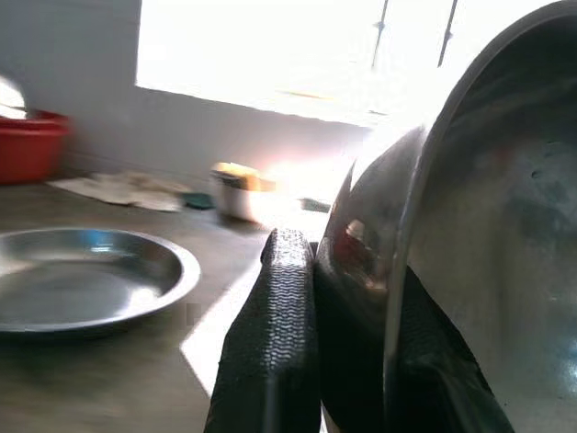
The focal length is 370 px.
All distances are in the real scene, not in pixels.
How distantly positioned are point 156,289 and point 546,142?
0.301 metres

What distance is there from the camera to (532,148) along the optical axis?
0.464ft

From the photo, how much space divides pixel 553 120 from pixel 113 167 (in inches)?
32.75

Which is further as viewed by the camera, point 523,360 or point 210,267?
point 210,267

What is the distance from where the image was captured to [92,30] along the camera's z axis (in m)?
0.801

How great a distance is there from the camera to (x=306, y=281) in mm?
70

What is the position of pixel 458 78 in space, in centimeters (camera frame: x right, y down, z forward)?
(2.8, -2.3, 6.1)

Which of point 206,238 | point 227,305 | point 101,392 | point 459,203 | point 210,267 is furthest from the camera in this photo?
point 206,238

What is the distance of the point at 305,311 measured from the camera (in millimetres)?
64

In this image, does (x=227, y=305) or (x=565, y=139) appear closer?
(x=565, y=139)

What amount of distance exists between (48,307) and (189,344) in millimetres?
110

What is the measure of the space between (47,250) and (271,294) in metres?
0.349

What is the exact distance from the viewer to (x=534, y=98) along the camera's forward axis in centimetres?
12.7

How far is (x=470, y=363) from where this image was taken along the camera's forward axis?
61mm

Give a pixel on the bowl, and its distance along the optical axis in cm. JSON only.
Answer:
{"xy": [482, 224], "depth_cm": 14.3}

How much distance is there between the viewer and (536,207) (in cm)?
14.9

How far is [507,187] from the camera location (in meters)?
0.145

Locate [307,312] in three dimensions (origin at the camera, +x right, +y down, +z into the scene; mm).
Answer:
(3, 16, 64)
